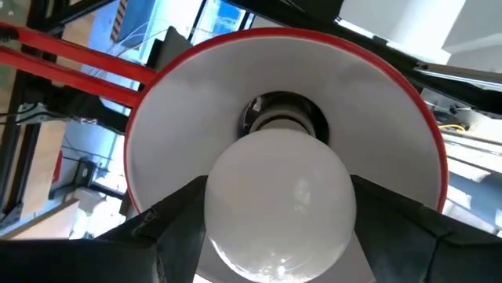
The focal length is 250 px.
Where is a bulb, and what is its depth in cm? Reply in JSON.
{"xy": [279, 213], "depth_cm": 8.4}
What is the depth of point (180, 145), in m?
0.146
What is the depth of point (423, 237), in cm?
6.2
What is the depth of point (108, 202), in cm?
251.6
